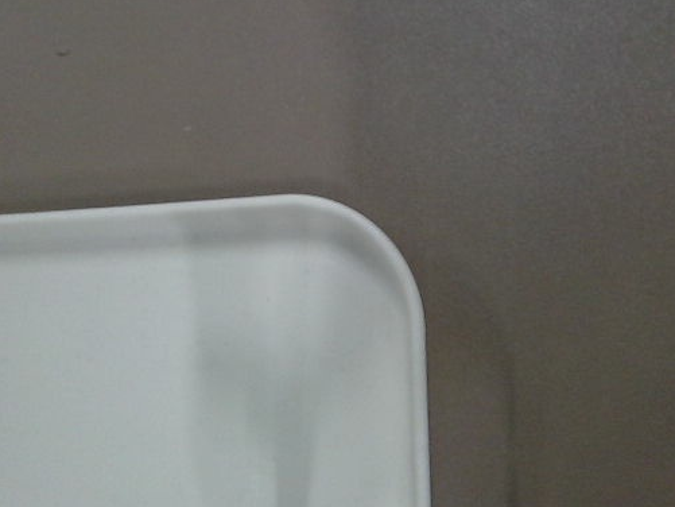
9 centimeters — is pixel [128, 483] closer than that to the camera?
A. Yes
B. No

B

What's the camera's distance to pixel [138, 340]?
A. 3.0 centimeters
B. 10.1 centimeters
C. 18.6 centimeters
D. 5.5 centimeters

C

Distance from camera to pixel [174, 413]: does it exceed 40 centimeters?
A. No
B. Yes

A

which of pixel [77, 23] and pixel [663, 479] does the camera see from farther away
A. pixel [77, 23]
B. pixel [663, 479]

A

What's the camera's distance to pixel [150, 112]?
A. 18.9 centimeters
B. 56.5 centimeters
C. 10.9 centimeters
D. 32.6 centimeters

A

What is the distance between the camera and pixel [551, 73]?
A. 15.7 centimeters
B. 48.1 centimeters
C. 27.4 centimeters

A

